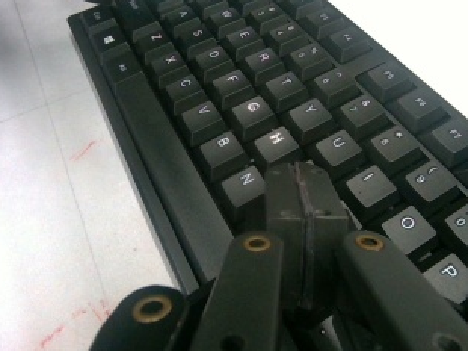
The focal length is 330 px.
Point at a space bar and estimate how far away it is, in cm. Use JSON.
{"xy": [201, 227], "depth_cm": 11.4}
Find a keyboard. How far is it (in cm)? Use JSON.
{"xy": [246, 85], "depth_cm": 14.3}
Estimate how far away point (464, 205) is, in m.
0.110
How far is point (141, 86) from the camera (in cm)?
14.8
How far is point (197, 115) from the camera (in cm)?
13.7
